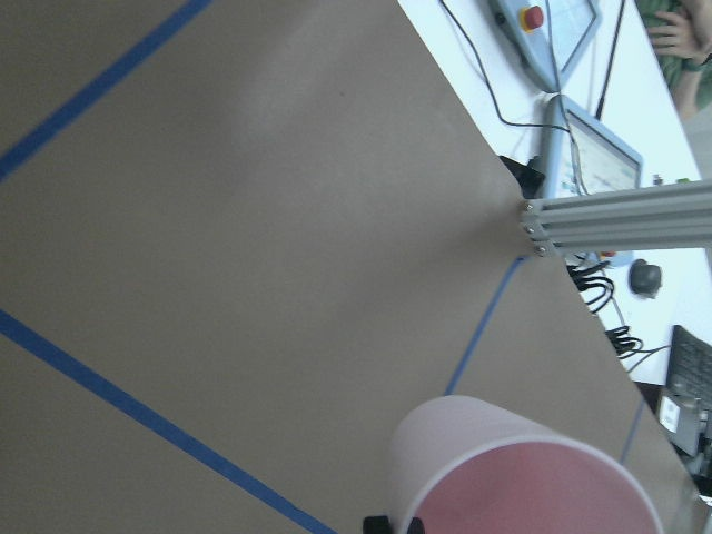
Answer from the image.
What is the Euclidean distance between the spot at (373, 27) and the spot at (571, 319) (centimetres)?
42.9 cm

What is the Euclidean distance between the spot at (641, 367) and the spot at (298, 217) (centimetres)?
91.2 cm

What is the Euclidean distance between the spot at (258, 492) and the spot at (73, 254) (centimetres)?
20.9 cm

What's the camera depth reading for the spot at (162, 161) (centimetres)?
33.6 cm

What is the distance between the camera and the spot at (73, 254) (centimetres)?
30.2 cm

